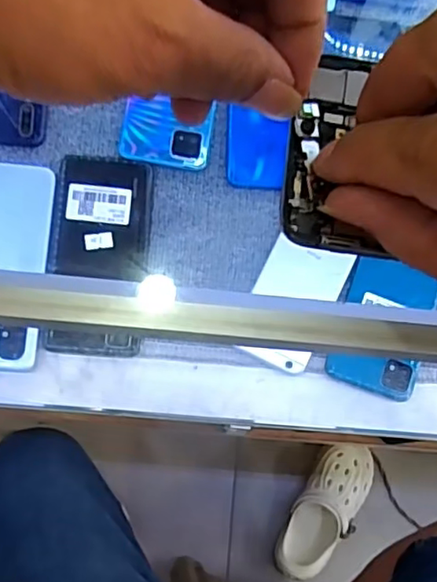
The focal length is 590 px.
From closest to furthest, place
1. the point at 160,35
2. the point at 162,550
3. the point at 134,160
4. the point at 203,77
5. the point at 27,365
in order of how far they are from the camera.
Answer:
1. the point at 160,35
2. the point at 203,77
3. the point at 27,365
4. the point at 134,160
5. the point at 162,550

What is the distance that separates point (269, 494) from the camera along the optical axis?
1055 millimetres

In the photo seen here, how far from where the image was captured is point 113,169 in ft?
1.686

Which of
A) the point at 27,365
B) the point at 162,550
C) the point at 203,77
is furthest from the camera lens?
the point at 162,550

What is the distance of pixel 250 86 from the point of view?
0.197 m

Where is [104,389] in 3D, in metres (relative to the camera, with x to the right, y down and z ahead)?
(-0.092, 0.081, 0.469)

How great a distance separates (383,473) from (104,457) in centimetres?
52.7

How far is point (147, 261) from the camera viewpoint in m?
0.491

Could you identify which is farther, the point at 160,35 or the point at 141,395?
the point at 141,395

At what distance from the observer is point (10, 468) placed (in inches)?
23.97

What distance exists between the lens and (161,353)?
1.554ft

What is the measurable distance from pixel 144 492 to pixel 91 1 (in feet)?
3.348

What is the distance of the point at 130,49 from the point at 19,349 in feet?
1.140

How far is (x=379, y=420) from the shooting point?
479 millimetres

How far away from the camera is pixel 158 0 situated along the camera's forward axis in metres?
0.157

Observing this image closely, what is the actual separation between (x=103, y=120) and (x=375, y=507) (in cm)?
83.6

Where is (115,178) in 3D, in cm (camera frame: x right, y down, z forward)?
(-8.3, -8.8, 50.8)

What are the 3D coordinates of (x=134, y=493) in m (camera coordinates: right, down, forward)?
(-0.157, 0.380, 1.060)

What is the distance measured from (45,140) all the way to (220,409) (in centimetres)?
26.5

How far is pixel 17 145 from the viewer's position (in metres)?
0.520

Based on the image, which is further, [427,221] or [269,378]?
[269,378]

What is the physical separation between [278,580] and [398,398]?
2.240 feet

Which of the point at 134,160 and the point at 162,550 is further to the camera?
the point at 162,550
